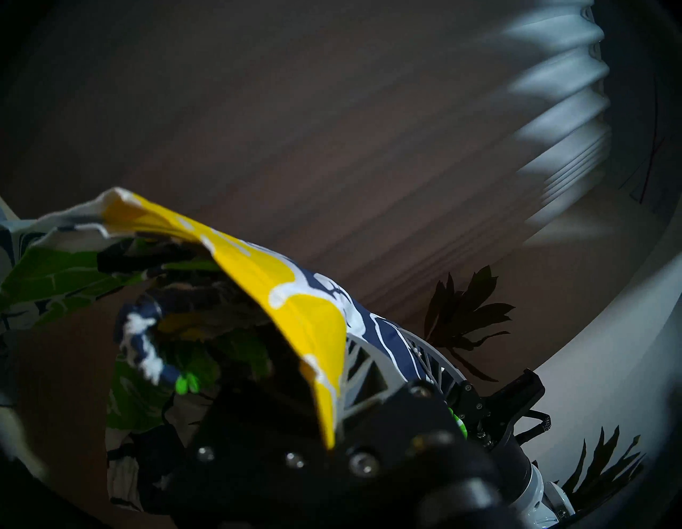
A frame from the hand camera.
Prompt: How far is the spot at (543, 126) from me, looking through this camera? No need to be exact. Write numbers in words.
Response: One thousand thirteen millimetres

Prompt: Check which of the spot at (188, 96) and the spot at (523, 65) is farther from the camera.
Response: The spot at (523, 65)

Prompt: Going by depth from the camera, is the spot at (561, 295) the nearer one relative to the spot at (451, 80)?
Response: No

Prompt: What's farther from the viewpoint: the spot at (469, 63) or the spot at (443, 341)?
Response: The spot at (443, 341)

